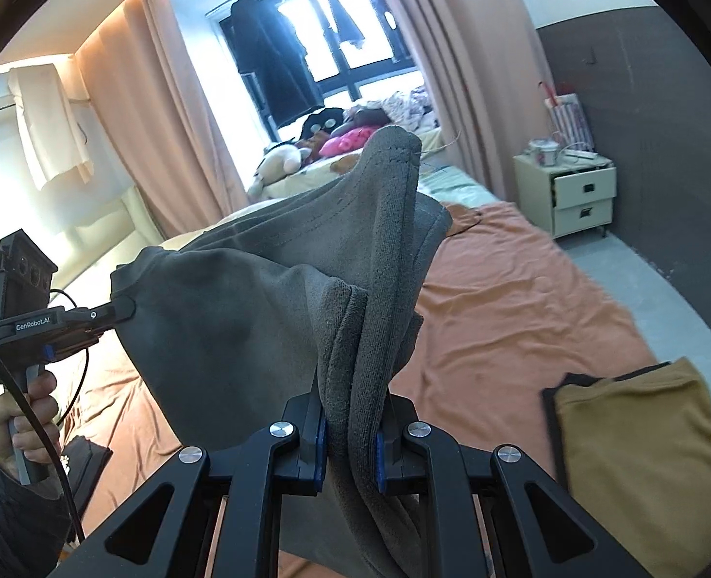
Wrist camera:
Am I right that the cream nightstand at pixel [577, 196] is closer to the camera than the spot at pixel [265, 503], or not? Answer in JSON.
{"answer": false}
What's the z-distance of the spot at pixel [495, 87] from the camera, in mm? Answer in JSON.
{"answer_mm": 1254}
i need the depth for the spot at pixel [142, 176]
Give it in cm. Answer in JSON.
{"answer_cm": 158.8}
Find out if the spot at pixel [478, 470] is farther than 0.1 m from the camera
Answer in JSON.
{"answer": false}
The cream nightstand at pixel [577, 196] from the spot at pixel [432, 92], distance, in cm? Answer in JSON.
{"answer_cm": 86.2}
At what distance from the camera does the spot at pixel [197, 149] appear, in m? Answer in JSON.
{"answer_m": 1.444}
